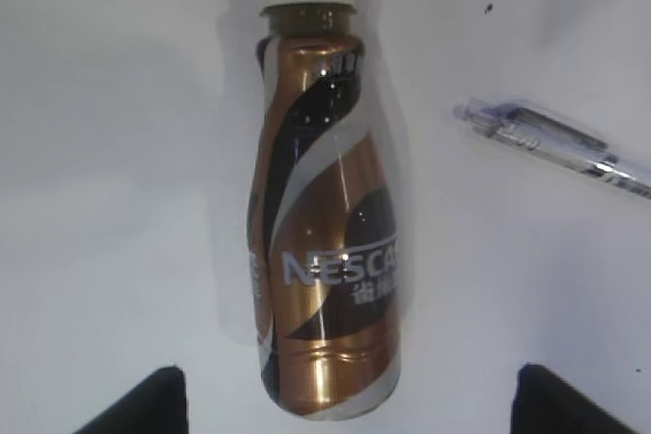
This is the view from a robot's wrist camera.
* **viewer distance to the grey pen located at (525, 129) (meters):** 0.226
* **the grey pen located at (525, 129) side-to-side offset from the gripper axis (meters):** 0.070 to the right
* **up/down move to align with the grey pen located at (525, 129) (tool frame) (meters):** 0.039 up
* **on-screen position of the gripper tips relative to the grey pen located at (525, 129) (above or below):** below
